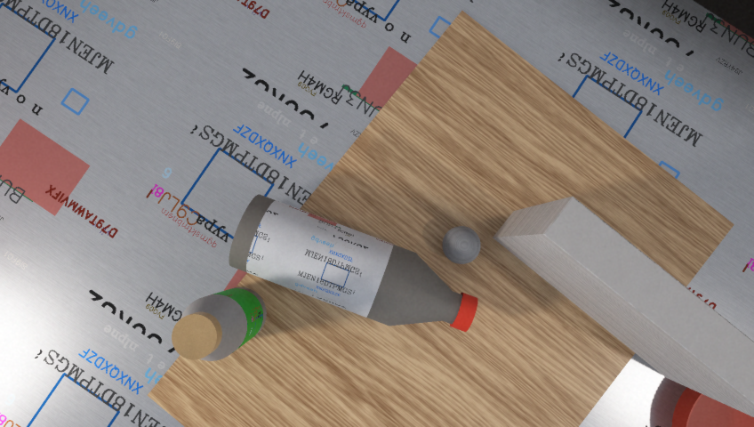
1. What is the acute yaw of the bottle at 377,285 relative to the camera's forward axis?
about 73 deg
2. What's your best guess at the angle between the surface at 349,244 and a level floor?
about 39 deg
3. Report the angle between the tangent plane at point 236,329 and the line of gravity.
about 23 deg
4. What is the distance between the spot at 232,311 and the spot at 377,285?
about 4.3 inches
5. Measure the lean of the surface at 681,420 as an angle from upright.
about 9 deg
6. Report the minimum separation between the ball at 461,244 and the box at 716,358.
about 0.6 inches
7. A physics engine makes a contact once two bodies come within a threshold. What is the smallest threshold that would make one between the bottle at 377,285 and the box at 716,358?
about 2.0 inches
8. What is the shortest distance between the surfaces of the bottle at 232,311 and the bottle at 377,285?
about 0.7 inches
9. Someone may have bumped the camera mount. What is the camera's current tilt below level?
about 87 deg
